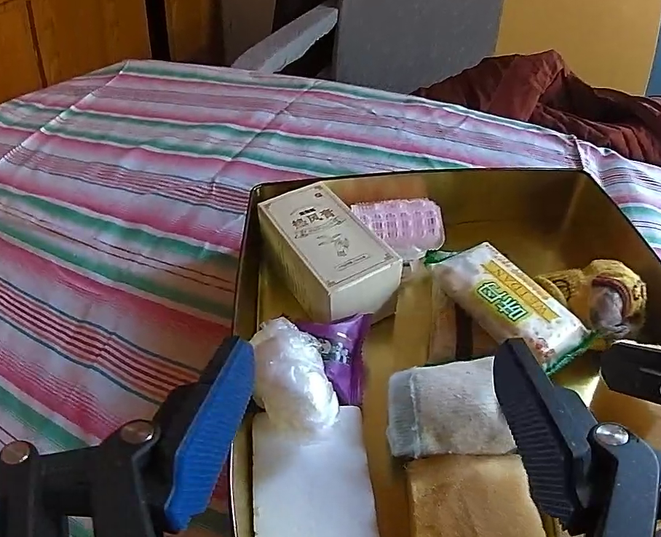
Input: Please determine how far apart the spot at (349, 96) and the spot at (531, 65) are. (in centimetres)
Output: 28.5cm or so.
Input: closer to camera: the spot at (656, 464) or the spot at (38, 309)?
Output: Closer: the spot at (656, 464)
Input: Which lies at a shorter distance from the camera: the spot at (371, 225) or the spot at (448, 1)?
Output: The spot at (371, 225) is nearer the lens.
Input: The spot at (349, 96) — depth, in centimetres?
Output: It's about 52.6cm away.
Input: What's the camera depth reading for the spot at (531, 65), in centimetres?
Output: I'd say 55.9cm.
